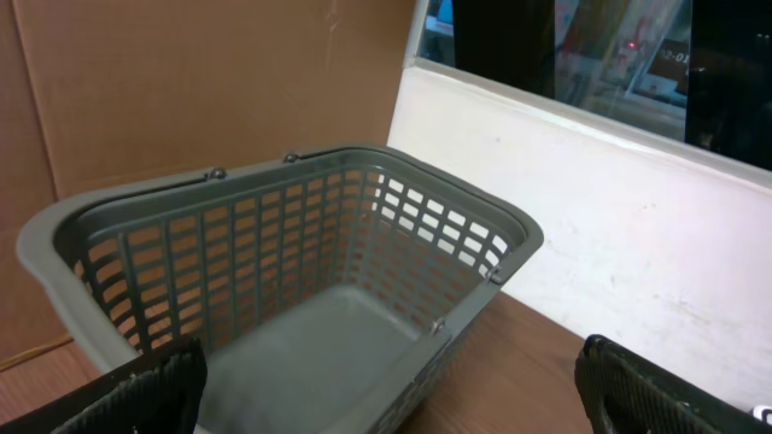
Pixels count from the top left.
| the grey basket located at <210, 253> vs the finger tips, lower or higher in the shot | higher |
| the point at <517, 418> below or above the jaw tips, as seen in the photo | below |
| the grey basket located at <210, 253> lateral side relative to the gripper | left |
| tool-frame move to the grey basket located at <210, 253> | 19.9 cm to the left / 15.5 cm down / 30.2 cm forward |
